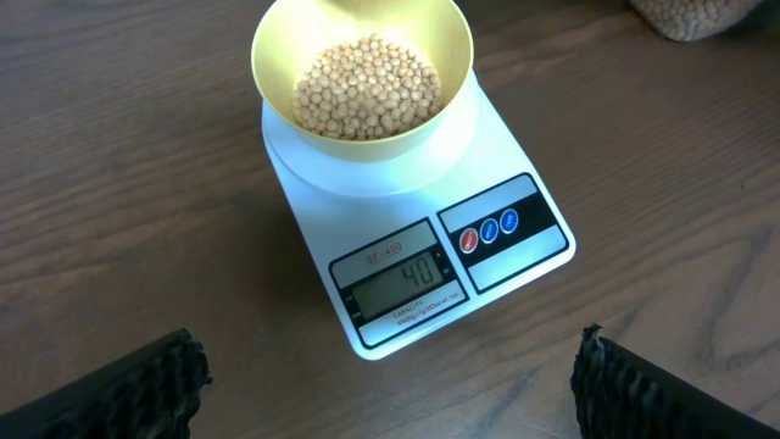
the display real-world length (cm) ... 5.2
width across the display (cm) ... 1.9
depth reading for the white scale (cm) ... 24.2
